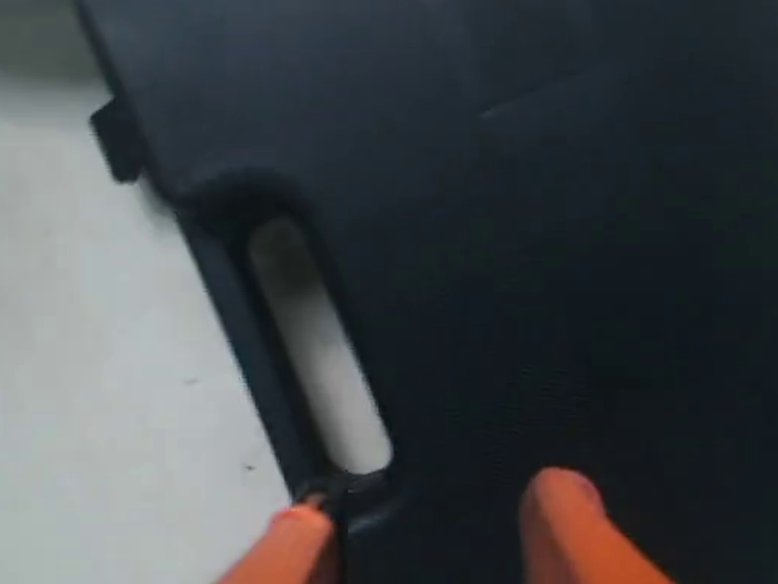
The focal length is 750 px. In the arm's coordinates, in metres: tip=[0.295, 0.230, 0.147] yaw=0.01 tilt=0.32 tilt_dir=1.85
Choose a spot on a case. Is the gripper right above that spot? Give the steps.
Case: at (643, 274)
Going straight down, the gripper lands at: (464, 424)
Error right in the picture ≈ 0.049 m
Error up in the picture ≈ 0.045 m
Picture right, in the arm's axes = (cos(yaw), sin(yaw)) = (cos(0.01), sin(0.01)) = (1.000, 0.010)
Picture up, in the arm's axes = (-sin(yaw), cos(yaw)) = (-0.010, 1.000)
Move = error right · picture right + error up · picture up = 0.049 · (1.000, 0.010) + 0.045 · (-0.010, 1.000) = (0.049, 0.045) m
Target = tip + move = (0.295, 0.230) + (0.049, 0.045) = (0.344, 0.275) m
Distance to move = √(0.049² + 0.045²) = 0.067 m
Lined up (within 0.02 m)? 0.067 ≥ 0.02, so no
